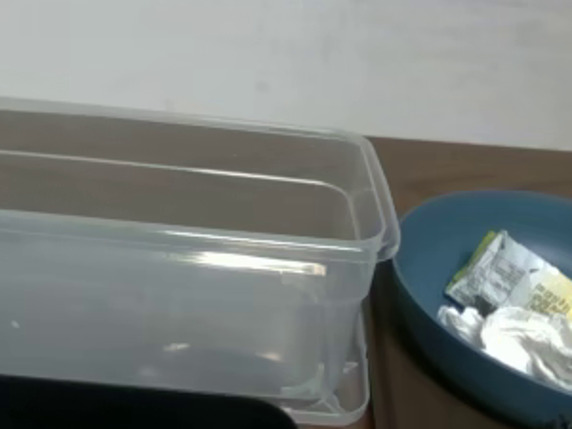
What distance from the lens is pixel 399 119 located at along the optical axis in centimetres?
62.4

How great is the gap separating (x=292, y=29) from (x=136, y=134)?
26.2 cm

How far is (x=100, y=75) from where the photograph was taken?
0.588 meters

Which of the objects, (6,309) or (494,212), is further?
(494,212)

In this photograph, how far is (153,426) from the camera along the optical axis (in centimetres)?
26.2

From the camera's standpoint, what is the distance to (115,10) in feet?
1.837

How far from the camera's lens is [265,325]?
28.3 cm

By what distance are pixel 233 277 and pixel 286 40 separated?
1.211ft

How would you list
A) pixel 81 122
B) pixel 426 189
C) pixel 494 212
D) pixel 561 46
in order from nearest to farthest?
pixel 81 122, pixel 494 212, pixel 426 189, pixel 561 46

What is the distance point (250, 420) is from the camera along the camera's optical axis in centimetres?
25.9

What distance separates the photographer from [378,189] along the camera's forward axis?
301mm

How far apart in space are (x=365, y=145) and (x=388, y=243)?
0.096m

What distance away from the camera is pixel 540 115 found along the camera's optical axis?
0.629 metres

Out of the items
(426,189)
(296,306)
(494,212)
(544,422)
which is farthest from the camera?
(426,189)

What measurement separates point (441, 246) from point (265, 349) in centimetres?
17.7

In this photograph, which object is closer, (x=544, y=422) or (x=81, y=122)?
(x=544, y=422)

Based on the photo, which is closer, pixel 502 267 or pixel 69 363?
pixel 69 363

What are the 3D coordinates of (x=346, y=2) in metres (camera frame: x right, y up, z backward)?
(0.053, 0.190, -0.565)

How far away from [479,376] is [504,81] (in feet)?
1.282

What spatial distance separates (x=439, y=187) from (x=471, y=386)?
0.267 metres

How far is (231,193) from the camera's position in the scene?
15.11 inches

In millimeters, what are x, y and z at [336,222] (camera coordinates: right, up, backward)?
(31, -5, -384)

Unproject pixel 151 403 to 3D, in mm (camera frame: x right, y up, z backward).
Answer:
(-57, -80, -257)
